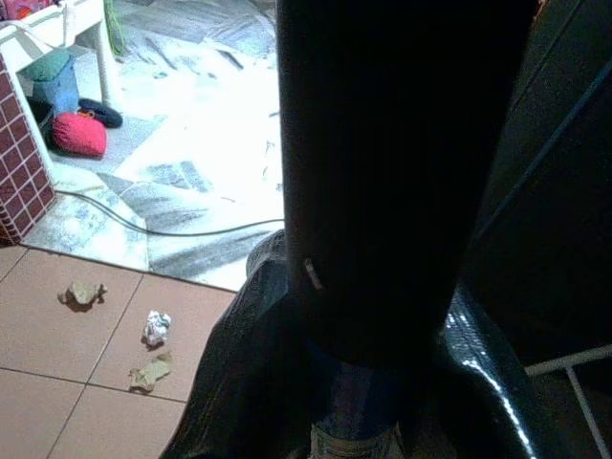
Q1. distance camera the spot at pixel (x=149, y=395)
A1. around 78.9 centimetres

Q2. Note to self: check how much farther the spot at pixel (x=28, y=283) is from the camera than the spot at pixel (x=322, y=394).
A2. around 82.1 centimetres

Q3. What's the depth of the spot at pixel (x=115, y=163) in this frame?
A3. around 119.1 centimetres

